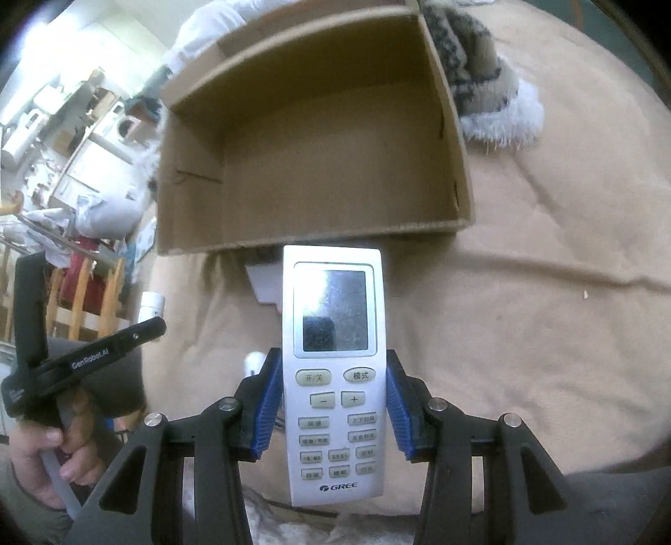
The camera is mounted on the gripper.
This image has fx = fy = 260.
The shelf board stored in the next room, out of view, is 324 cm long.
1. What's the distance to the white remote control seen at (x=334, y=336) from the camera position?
10.4 cm
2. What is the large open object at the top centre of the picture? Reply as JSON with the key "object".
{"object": "box"}
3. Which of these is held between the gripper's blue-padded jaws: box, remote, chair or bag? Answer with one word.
Remote
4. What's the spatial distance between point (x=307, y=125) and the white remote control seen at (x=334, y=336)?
25.4 cm
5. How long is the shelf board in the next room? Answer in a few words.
324 cm long
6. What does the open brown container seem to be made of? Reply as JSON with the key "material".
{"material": "cardboard"}
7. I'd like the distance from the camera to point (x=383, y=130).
22.1 cm
